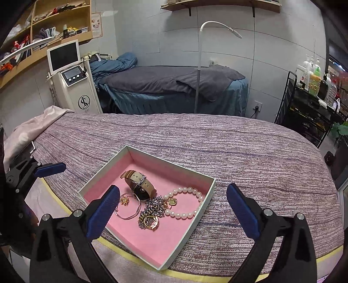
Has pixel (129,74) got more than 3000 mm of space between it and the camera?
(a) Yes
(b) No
b
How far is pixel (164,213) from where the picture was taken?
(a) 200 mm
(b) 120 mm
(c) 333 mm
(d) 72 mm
a
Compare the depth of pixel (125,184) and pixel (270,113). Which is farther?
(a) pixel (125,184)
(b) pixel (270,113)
b
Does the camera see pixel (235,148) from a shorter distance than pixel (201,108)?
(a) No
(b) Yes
b
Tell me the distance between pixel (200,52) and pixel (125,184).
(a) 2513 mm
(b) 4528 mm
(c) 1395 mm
c
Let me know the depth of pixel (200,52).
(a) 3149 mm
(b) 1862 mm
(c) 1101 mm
c
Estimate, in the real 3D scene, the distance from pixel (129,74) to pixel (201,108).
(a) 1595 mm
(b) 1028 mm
b
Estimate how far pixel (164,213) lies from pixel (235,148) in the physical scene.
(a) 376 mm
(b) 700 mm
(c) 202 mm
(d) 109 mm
c
